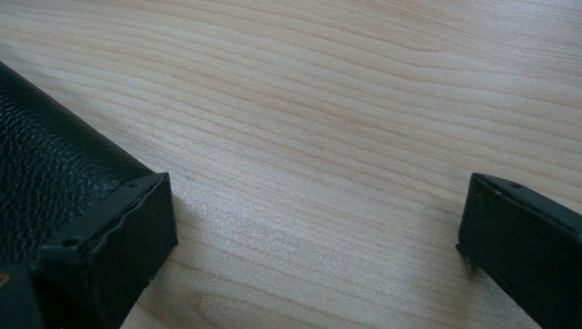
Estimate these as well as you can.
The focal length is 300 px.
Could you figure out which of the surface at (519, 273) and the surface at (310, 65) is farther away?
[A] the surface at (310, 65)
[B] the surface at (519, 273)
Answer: A
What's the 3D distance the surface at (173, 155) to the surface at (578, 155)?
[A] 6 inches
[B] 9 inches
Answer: A
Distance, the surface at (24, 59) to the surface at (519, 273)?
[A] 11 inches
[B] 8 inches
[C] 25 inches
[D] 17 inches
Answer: B
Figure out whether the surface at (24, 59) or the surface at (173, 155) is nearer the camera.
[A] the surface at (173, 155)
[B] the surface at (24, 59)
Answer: A
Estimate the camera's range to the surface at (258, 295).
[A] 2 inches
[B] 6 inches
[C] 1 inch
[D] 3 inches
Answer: D
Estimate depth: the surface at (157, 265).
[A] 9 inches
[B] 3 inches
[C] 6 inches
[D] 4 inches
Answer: B
